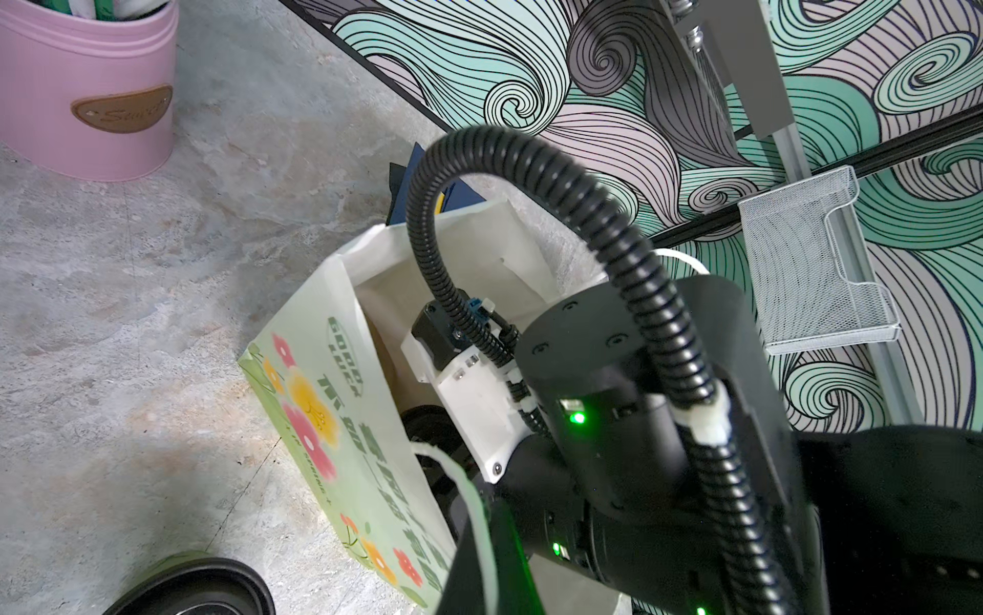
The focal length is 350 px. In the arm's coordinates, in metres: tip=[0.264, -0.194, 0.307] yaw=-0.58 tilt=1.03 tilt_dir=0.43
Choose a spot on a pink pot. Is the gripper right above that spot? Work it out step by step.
Pink pot: pixel (87, 75)
Where the gripper would land: (255, 474)
Error right in the image ≈ -0.144 m
Error up in the image ≈ 0.207 m
Image right, in the arm's axes = (cos(yaw), sin(yaw)) = (cos(-0.58), sin(-0.58)) = (0.836, -0.548)
Image up, in the arm's axes = (-sin(yaw), cos(yaw)) = (0.548, 0.836)
Move = error right * image right + error up * image up = -0.144 * (0.836, -0.548) + 0.207 * (0.548, 0.836) = (-0.007, 0.252) m
Target = tip + move = (0.264, -0.194) + (-0.007, 0.252) = (0.257, 0.058) m
Distance to move = sqrt((-0.007)^2 + 0.252^2) = 0.252 m
Lined up (within 0.02 m)? 0.252 >= 0.02, so no
